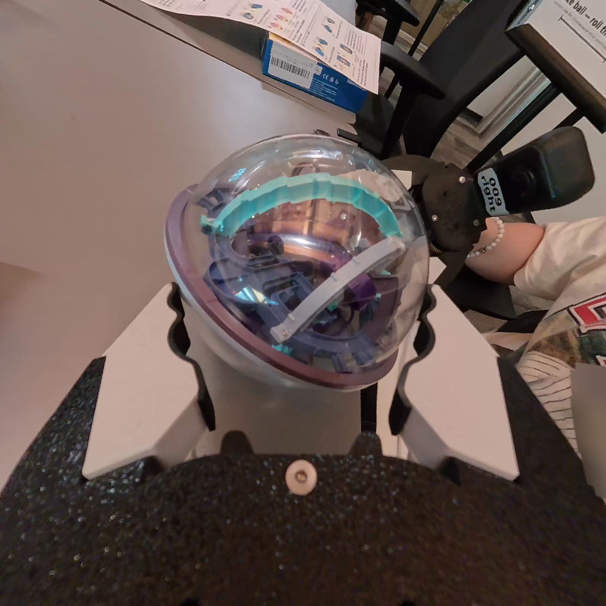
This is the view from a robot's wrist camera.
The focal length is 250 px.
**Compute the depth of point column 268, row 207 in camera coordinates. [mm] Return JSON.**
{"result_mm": 114}

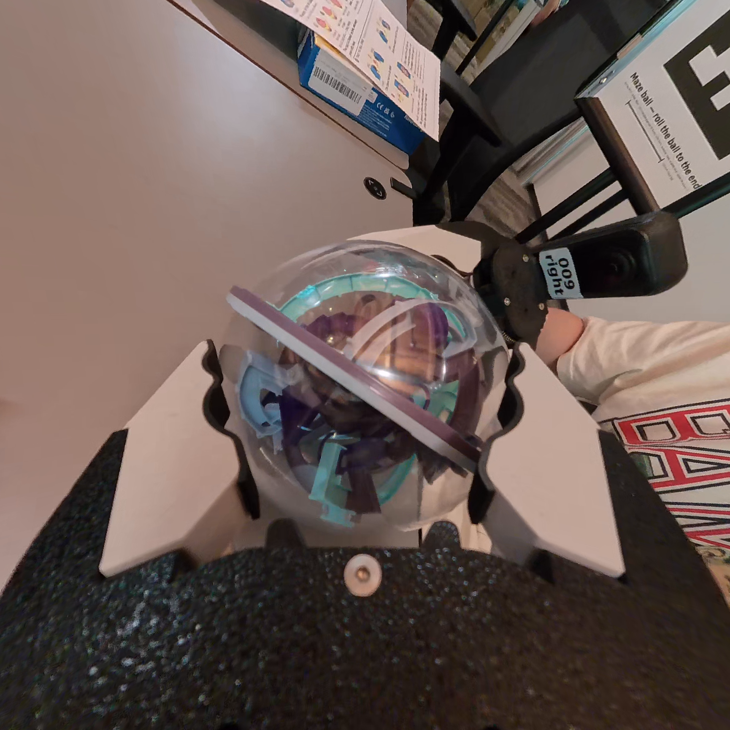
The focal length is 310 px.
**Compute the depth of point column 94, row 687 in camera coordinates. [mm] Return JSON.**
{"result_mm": 40}

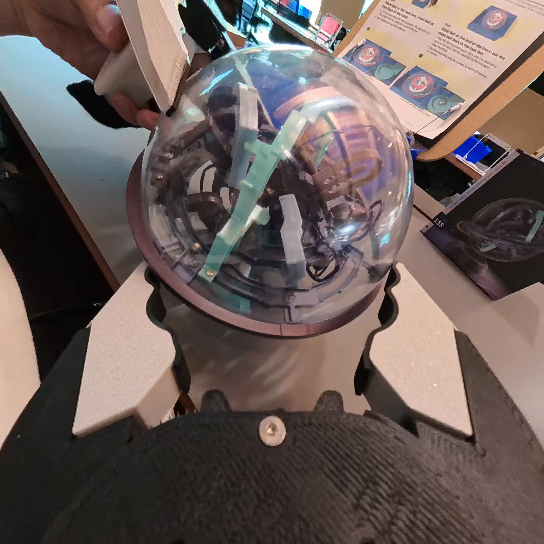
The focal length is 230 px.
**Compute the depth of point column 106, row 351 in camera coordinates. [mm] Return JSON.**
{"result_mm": 71}

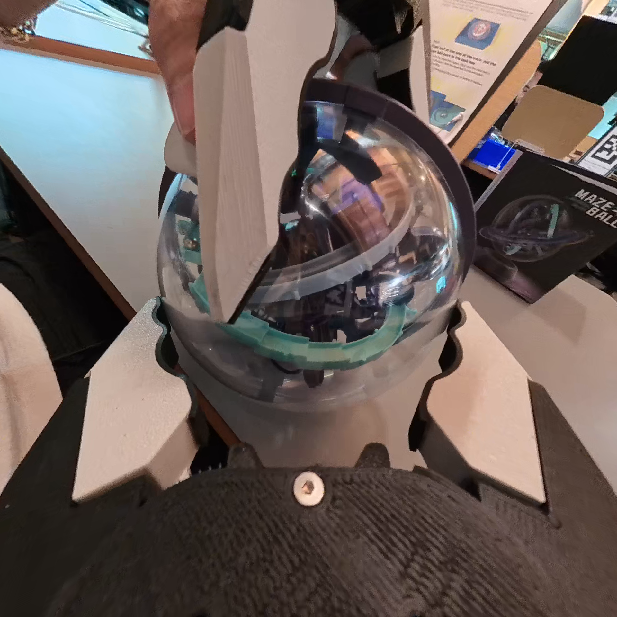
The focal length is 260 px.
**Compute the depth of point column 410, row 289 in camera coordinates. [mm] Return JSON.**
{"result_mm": 100}

